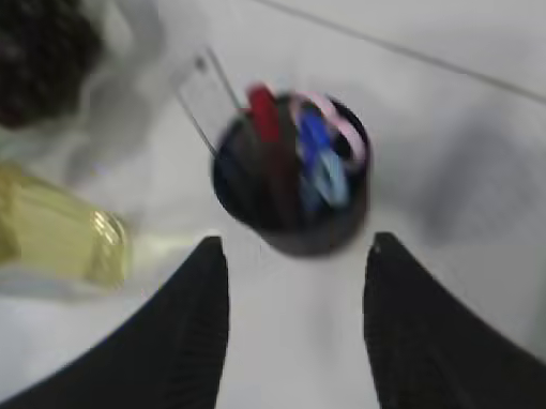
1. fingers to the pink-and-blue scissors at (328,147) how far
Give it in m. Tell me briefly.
0.134 m away.
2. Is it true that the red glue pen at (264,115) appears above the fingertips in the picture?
Yep.
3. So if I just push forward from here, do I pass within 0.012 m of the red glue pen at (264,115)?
Nope.
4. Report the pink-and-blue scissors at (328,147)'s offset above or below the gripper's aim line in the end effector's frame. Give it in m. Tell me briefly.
Shift 0.034 m down.
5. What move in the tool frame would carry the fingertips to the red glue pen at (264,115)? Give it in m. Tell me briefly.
Go 0.012 m left, 0.027 m down and 0.153 m forward.
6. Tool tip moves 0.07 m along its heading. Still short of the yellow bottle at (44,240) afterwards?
Yep.
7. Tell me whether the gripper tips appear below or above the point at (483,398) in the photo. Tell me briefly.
In the photo, the gripper tips are above the point at (483,398).
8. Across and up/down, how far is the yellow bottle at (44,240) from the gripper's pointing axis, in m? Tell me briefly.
Go 0.125 m left and 0.085 m down.
